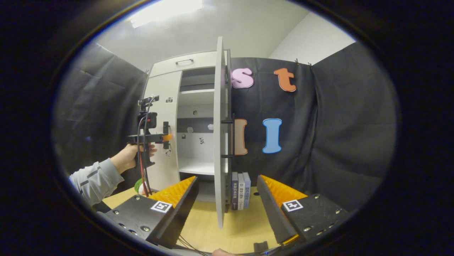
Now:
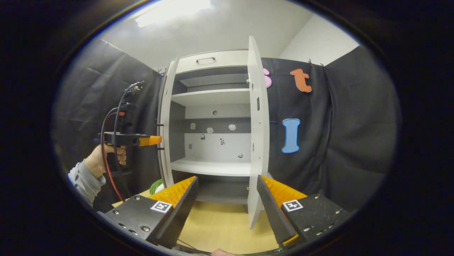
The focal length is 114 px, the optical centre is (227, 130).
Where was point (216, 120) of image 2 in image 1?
[196, 120]
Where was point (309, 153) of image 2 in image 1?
[292, 153]
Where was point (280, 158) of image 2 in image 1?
[261, 158]
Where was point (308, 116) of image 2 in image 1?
[291, 116]
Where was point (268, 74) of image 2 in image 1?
[250, 74]
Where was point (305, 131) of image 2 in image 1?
[287, 131]
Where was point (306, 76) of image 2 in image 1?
[291, 76]
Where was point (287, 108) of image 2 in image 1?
[268, 107]
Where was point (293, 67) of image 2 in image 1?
[278, 66]
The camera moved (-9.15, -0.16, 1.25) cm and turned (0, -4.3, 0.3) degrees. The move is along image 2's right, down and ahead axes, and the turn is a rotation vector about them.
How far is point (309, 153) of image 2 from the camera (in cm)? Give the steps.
Match in image 1: (292, 153)
Lens distortion: too large to triangulate
Estimated depth ≈ 75.5 cm
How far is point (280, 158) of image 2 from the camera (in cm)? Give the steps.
Match in image 1: (261, 158)
Lens distortion: too large to triangulate
Estimated depth ≈ 83.1 cm
